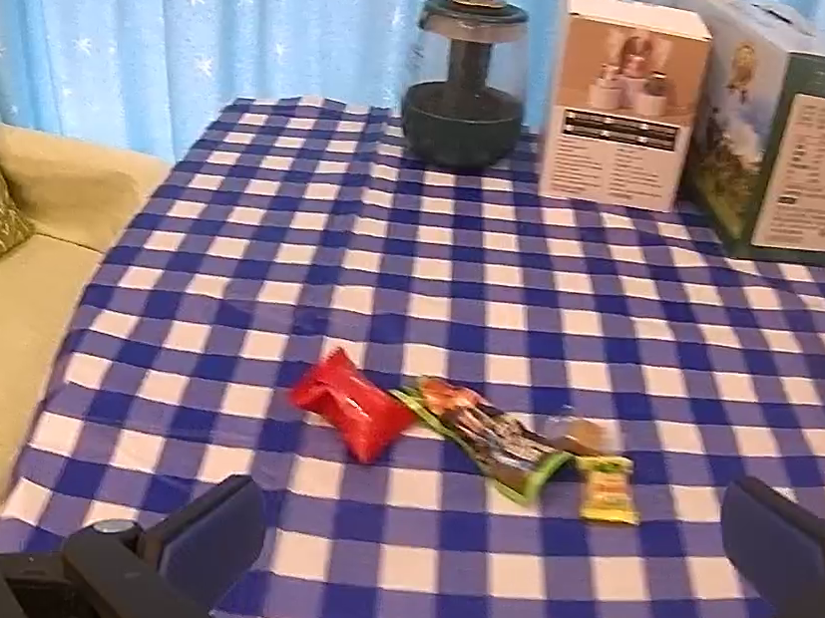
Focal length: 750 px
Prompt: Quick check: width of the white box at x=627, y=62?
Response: 140mm.

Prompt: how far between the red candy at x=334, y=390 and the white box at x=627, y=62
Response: 409mm.

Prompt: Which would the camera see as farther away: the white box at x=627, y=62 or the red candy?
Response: The white box.

